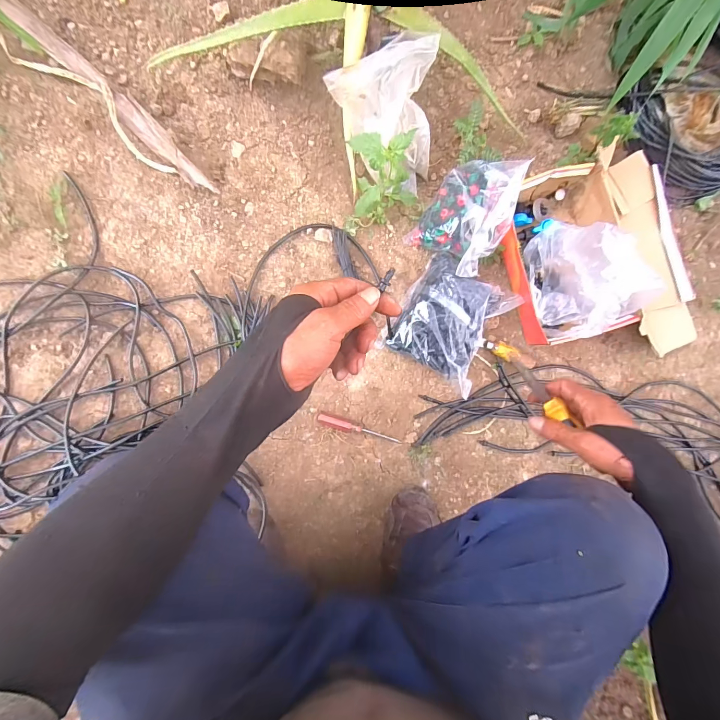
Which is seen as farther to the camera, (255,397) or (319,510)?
(319,510)

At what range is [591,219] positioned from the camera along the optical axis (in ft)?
2.163

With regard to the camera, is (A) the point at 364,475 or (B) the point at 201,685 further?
(A) the point at 364,475

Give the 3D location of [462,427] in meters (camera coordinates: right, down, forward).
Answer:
(0.199, 0.130, 0.688)

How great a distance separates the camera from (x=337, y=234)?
24.94 inches

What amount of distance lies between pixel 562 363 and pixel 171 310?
731mm

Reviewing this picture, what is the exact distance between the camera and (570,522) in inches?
11.36

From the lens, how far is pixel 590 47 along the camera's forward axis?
742 mm

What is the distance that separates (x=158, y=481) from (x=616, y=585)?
1.094 ft

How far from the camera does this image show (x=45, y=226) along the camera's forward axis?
0.567 meters

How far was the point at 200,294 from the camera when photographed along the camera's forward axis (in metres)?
0.600

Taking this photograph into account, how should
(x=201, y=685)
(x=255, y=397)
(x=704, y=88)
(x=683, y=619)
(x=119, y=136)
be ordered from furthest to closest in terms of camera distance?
1. (x=704, y=88)
2. (x=119, y=136)
3. (x=683, y=619)
4. (x=201, y=685)
5. (x=255, y=397)

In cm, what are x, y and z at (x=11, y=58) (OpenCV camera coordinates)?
(-55.4, -47.9, 56.3)

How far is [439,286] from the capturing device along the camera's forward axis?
61.5cm

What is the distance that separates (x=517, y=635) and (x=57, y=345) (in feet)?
2.352

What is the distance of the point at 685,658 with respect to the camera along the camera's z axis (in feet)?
0.978

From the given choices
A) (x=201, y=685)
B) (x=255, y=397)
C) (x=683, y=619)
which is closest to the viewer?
(x=255, y=397)

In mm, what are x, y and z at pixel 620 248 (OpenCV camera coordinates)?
(375, -161, 512)

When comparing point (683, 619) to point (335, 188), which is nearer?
point (683, 619)

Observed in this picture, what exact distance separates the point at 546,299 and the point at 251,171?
1.940 feet

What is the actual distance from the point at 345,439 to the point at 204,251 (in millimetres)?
408

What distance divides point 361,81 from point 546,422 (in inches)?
21.96

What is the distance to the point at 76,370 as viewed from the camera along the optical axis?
0.559 metres
